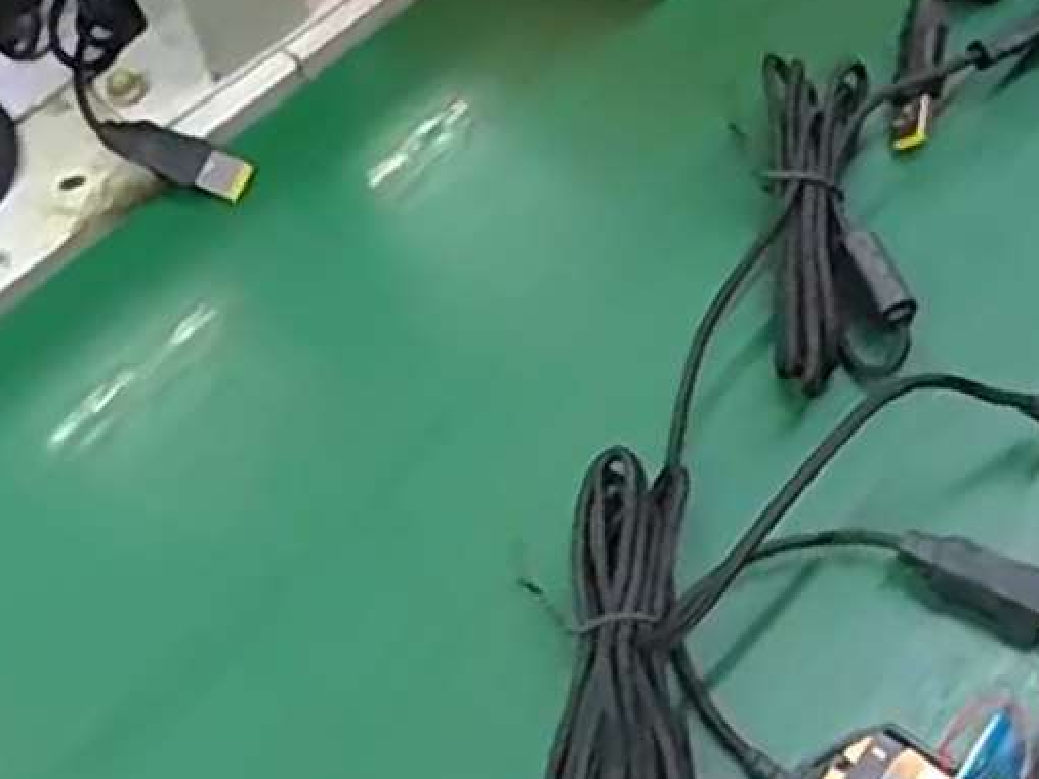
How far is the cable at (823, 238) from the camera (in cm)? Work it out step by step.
Endpoints: (801, 61), (812, 398)
True span ≈ 9.0 cm
Span in the image = sqrt((812 - 801)^2 + (398 - 61)^2) = 337 px
Focal length ≈ 1350 px
Depth = focal length * true span / span in the image = 1350 * 9.0 / 337 = 36.1 cm
